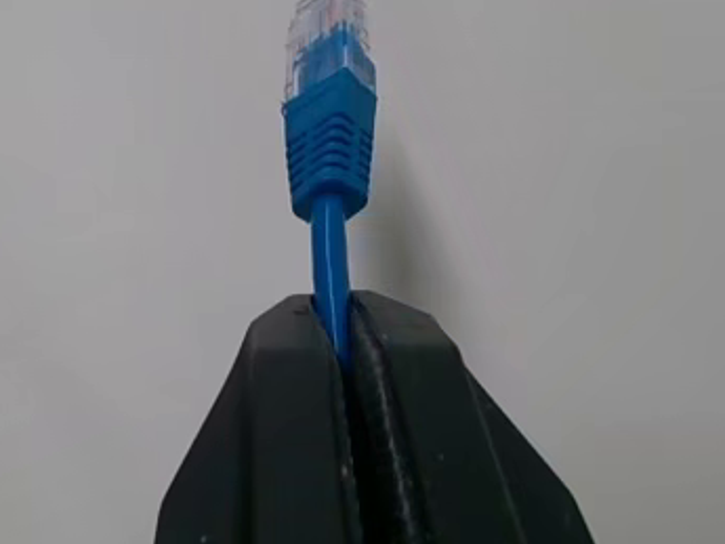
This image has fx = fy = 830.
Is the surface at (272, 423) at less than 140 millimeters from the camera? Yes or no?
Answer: yes
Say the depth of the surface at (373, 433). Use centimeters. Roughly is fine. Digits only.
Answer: 7
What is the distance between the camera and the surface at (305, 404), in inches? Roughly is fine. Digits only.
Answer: 3
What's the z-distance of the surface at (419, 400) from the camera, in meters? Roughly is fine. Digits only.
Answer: 0.07
